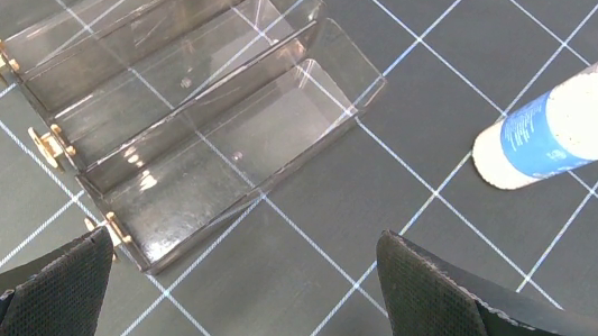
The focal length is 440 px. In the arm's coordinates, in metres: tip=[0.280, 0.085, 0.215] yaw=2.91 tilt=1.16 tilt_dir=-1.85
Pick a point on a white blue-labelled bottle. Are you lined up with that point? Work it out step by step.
White blue-labelled bottle: pixel (557, 134)
Where the gripper would land, going straight down: (218, 284)
Offset right in the picture ≈ 0.224 m
Offset up in the picture ≈ 0.097 m
Picture right, in the arm's axes = (cos(yaw), sin(yaw)) = (cos(2.91), sin(2.91)) = (-0.973, 0.230)
Picture up, in the arm's axes = (-sin(yaw), cos(yaw)) = (-0.230, -0.973)
Move = offset right × picture right + offset up × picture up = 0.224 × (-0.973, 0.230) + 0.097 × (-0.230, -0.973) = (-0.240, -0.043) m
Target = tip + move = (0.280, 0.085) + (-0.240, -0.043) = (0.040, 0.042) m
Length of the move = √((-0.240)² + (-0.043)²) = 0.244 m
Lined up (within 0.02 m)? 0.244 ≥ 0.02, so no
